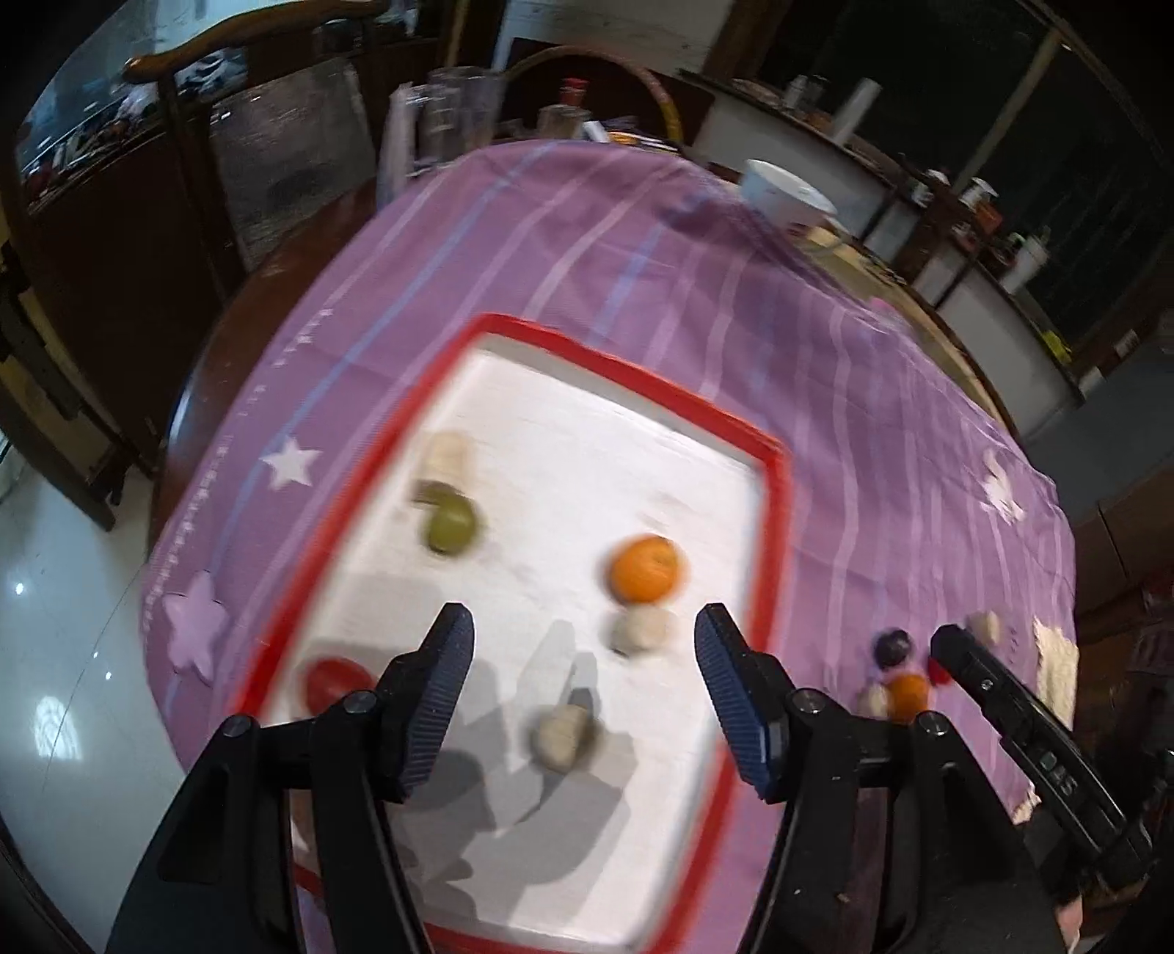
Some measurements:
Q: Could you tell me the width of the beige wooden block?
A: 2.4 centimeters
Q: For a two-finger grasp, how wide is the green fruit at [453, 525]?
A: 2.2 centimeters
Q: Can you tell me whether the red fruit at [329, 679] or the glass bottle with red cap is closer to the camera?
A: the red fruit
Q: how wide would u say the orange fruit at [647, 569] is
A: 3.6 centimeters
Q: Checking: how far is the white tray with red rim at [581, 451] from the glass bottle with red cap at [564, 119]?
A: 50.1 centimeters
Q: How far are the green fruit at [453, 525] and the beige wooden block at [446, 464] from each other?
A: 2.8 centimeters
